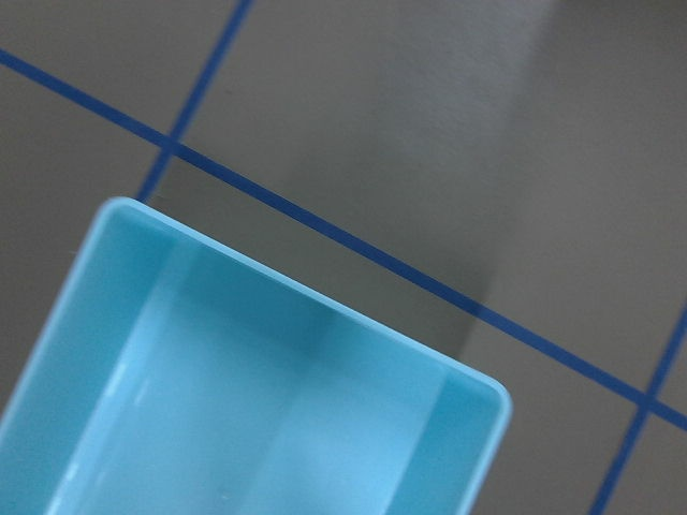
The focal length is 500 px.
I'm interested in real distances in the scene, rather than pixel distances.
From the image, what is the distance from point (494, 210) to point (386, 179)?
0.086 m

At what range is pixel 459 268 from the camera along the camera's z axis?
0.379 metres

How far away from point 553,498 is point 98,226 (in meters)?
0.369

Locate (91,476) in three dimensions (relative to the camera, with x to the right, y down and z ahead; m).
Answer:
(-0.186, 0.164, 0.364)

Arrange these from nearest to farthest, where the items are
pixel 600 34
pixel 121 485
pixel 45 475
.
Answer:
pixel 45 475 → pixel 121 485 → pixel 600 34

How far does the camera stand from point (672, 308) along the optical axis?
0.380 metres

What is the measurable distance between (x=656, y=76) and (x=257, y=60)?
0.315 meters

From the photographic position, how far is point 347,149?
383mm

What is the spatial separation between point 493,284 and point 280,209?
0.567ft

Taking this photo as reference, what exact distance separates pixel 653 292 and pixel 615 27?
211 mm

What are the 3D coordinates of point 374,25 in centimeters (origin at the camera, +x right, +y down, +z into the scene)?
(2.4, -18.1, 38.9)

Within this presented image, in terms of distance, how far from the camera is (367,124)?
1.262 feet

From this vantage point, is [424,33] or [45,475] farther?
[424,33]

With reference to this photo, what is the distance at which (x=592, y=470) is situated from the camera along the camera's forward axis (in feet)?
1.226

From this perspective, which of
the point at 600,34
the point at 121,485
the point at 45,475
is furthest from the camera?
the point at 600,34

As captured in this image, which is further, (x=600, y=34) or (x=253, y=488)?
(x=600, y=34)

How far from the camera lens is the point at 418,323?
37.7 cm

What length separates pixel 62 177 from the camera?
1.242ft

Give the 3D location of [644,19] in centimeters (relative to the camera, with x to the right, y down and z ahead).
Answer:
(23.9, -18.8, 39.2)

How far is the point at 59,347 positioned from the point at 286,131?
215mm

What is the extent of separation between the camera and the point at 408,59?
38.8 cm

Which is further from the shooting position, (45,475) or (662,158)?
(662,158)

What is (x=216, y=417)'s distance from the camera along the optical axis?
368 mm
